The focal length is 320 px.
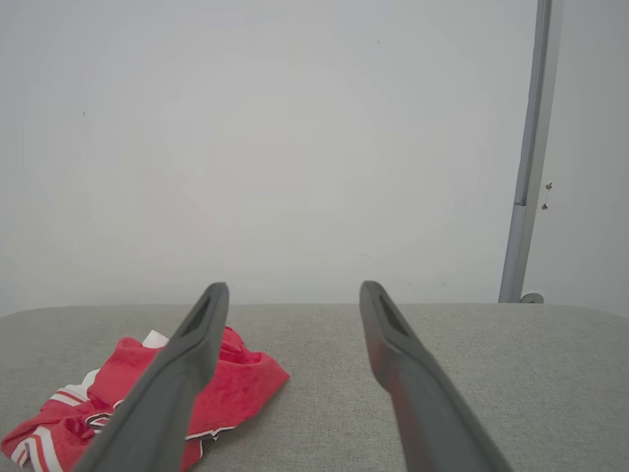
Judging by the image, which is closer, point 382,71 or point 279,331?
point 279,331

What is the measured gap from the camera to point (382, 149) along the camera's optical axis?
1.908 feet

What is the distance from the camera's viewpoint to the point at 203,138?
1.922 ft

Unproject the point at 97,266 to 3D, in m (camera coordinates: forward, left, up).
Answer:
(0.679, 0.480, -0.068)

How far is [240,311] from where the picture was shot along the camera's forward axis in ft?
1.658

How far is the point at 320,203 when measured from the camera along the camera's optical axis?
0.617 m

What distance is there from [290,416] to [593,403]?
0.281 metres

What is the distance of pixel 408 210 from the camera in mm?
614

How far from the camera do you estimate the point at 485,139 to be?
1.873ft

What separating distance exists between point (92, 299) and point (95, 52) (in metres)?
0.521

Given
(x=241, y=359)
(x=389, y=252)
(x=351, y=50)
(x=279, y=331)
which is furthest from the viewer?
(x=389, y=252)

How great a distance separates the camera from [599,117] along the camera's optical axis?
597 millimetres

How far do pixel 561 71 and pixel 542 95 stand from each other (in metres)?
0.056

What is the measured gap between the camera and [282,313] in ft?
1.625

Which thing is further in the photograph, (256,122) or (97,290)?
(97,290)

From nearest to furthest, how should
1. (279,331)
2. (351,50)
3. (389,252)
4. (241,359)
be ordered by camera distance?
(241,359) → (279,331) → (351,50) → (389,252)

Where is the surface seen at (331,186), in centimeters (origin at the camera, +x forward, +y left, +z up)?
(60.6, -3.1, 9.1)

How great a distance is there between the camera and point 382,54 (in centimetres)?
53.5

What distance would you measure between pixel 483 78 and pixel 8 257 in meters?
1.034

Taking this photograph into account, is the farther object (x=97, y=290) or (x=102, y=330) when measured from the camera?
(x=97, y=290)

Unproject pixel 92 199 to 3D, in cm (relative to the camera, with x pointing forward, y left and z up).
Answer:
(63.1, 45.8, 7.5)

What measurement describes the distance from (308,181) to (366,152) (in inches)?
4.47

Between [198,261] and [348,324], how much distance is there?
1.193 feet
